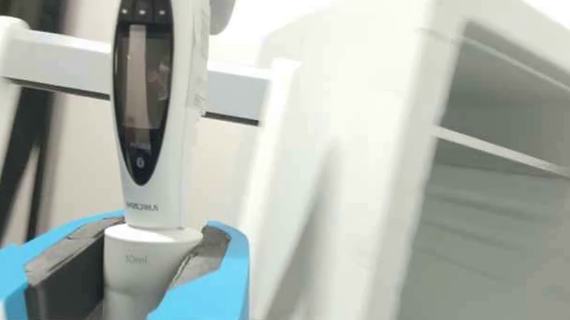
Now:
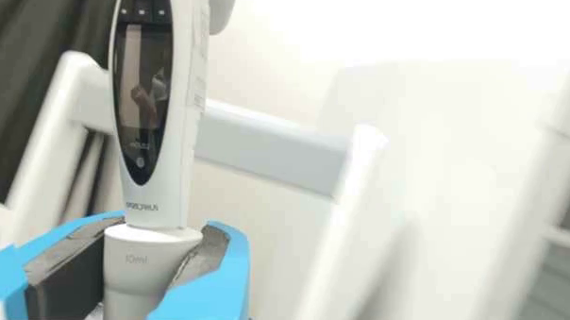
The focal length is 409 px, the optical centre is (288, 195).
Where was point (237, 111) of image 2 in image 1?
hidden
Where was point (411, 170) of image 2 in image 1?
[327, 97]
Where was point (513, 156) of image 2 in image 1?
[399, 56]
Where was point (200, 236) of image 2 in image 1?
on the gripper
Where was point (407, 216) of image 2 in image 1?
[327, 137]
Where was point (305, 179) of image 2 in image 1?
[232, 107]
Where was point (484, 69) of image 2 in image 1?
out of view
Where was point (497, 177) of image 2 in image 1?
[390, 78]
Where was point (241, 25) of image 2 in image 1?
hidden
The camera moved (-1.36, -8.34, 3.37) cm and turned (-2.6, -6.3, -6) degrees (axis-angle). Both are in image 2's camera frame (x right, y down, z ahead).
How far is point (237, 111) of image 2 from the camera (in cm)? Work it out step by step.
In image 1: hidden, so can't triangulate
Depth by eye ≈ 34.0 cm
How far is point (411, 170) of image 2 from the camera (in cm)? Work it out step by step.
In image 1: (327, 97)
Lens distortion: small
Corrected for the turn = (327, 97) rotated by (2.6, 6.3, 6) degrees = (385, 82)
Disparity in y = 82 - 170 = -88 px
Pixels from centre = 82 - 195 = -113 px
Depth = (focal length · move down - pixels from centre · move ahead) / disparity = (409 · (-8.34) - (-113) · 3.37) / (-88) = (-3411.06 - (-380.81)) / (-88) = -3030.25 / (-88) = 34.4 cm
